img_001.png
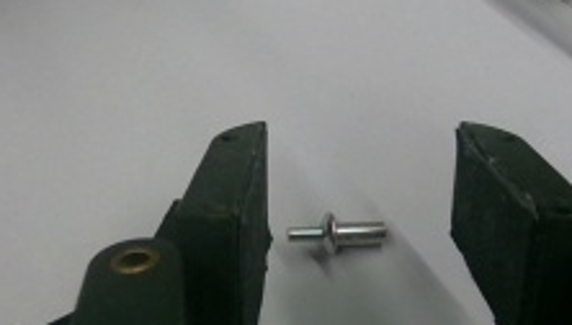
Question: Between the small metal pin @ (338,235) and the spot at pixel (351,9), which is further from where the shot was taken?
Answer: The spot at pixel (351,9).

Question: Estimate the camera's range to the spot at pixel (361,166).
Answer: 13.4 cm.

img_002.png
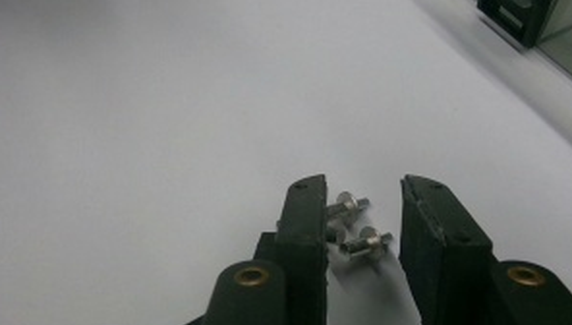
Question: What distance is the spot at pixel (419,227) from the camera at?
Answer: 8.0 cm.

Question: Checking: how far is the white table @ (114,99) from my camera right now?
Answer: 16.2 cm.

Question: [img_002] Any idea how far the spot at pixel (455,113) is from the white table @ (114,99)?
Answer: 12.2 cm.

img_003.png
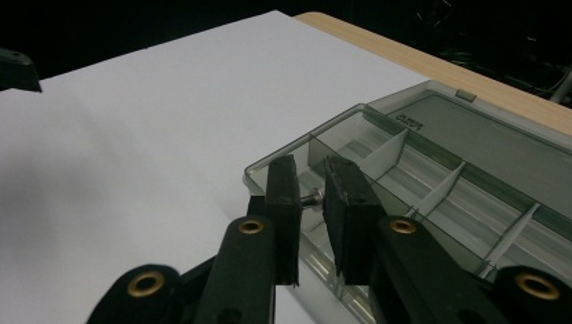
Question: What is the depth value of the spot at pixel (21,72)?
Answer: 18.8 cm.

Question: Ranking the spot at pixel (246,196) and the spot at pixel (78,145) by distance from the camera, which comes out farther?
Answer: The spot at pixel (78,145).

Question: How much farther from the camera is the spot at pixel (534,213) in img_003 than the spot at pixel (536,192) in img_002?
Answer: 7.1 cm.

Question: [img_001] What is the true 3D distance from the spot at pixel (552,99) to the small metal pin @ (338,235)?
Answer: 6.9 cm.

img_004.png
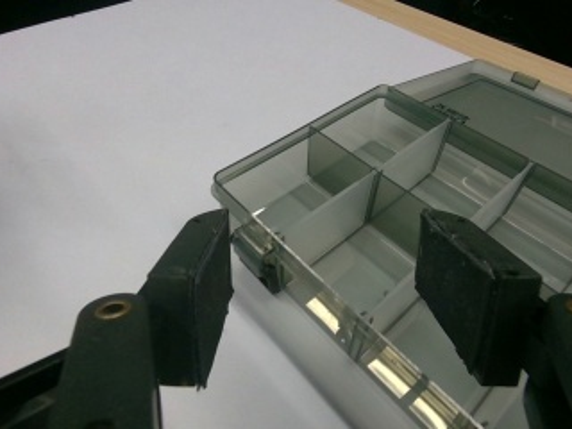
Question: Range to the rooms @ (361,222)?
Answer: 21.2 cm.

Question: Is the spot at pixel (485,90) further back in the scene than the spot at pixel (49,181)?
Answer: Yes.

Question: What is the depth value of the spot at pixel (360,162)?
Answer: 19.2 cm.

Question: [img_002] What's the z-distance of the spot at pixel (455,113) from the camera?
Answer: 13.8 cm.

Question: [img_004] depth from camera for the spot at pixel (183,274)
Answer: 7.1 cm.

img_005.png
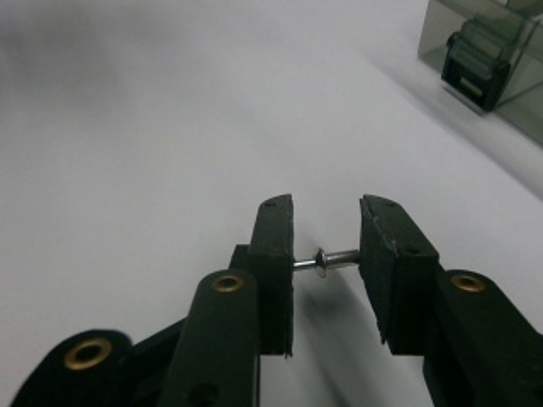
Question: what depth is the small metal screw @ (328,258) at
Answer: 10.0 cm.

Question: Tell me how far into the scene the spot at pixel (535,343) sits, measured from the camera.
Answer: 5.1 cm.

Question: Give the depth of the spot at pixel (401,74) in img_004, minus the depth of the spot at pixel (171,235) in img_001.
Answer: 25.3 cm.

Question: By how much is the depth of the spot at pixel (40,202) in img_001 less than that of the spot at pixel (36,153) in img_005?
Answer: 3.1 cm.

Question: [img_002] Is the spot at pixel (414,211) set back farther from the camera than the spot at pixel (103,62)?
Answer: No.

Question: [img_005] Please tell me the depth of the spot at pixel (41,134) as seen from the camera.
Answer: 17.4 cm.

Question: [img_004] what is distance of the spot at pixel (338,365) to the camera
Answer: 16.7 cm.

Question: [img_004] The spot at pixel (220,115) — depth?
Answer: 28.8 cm.

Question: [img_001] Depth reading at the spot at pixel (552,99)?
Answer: 14.0 cm.

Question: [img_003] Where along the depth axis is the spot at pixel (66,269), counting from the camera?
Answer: 20.4 cm.

